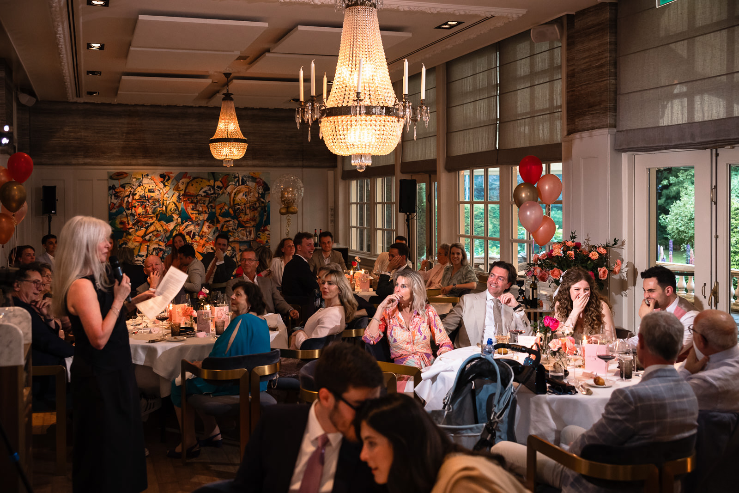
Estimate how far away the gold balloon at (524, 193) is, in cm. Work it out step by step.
Edges: (513, 197), (537, 189)
Actual size: about 27.8 cm
Size in the image = sqrt((537 - 513)^2 + (197 - 189)^2) = 25 px
Focal length: about 640 px
Distance from the camera = focal length * actual size / size in the image = 640 * 27.8 / 25 = 711.7 cm
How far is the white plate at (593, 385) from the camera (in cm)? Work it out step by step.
Edges: (584, 382), (613, 384)
Actual size: about 16.5 cm
Size in the image = sqrt((613 - 584)^2 + (384 - 382)^2) = 29 px
Distance from the camera = focal length * actual size / size in the image = 640 * 16.5 / 29 = 364.1 cm
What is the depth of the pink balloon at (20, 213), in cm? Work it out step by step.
Edges: (27, 202), (15, 225)
Actual size: about 32.5 cm
Size in the image = sqrt((27 - 15)^2 + (225 - 202)^2) = 26 px
Distance from the camera = focal length * actual size / size in the image = 640 * 32.5 / 26 = 800.0 cm
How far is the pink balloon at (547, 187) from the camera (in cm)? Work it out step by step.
Edges: (549, 173), (549, 204)
Actual size: about 32.5 cm
Size in the image = 204 - 173 = 31 px
Distance from the camera = focal length * actual size / size in the image = 640 * 32.5 / 31 = 671.0 cm
